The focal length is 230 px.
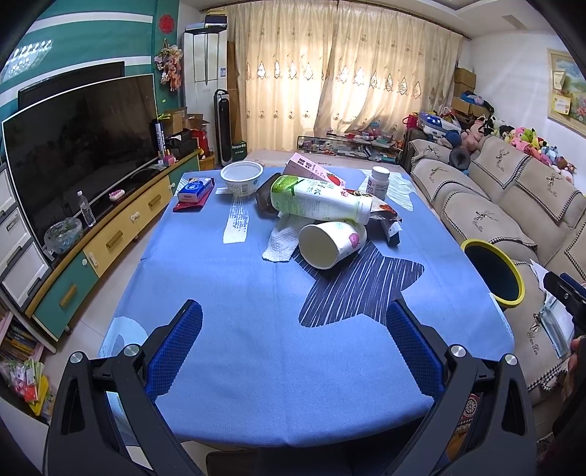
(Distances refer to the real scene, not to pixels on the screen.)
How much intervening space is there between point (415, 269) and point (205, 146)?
2.473 meters

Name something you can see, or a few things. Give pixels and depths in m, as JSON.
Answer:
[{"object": "dark blue white-streaked star", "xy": [363, 289], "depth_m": 0.300}, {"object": "desk", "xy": [256, 330], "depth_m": 0.248}]

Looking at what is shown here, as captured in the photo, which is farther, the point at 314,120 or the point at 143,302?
the point at 314,120

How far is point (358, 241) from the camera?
31.9 centimetres

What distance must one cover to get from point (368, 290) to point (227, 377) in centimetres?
21.5

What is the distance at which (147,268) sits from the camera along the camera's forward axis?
1.020ft

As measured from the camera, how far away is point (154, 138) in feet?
5.404

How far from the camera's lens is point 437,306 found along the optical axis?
0.270 meters

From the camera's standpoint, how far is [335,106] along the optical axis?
251.1 cm

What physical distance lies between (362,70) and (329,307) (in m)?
2.962

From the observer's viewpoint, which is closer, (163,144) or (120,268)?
(120,268)

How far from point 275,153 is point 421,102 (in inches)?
81.09

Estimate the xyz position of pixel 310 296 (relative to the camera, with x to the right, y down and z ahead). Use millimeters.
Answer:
(25, 73, 290)

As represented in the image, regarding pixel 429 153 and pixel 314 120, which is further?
pixel 314 120

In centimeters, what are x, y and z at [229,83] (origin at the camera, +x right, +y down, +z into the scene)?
(-75.5, -192.8, 218.1)

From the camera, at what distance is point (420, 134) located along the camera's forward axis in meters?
1.962

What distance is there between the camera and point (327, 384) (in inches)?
7.83

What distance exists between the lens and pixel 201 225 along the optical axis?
0.406 meters
